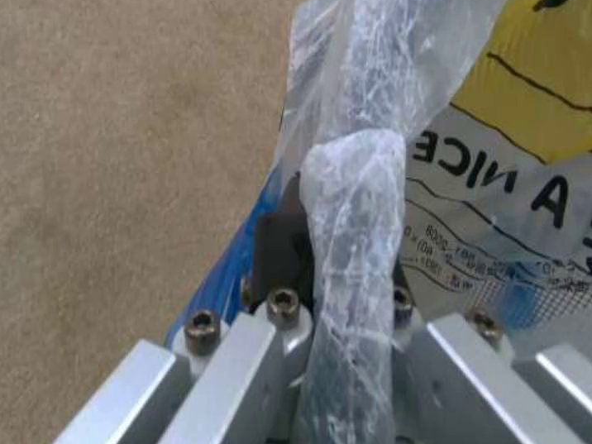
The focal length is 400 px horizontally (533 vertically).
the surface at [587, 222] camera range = 190 mm
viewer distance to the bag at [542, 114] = 167 mm
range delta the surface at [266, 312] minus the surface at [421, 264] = -151 mm
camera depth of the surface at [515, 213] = 203 mm
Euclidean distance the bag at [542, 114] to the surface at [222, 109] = 376 mm
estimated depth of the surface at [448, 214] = 218 mm
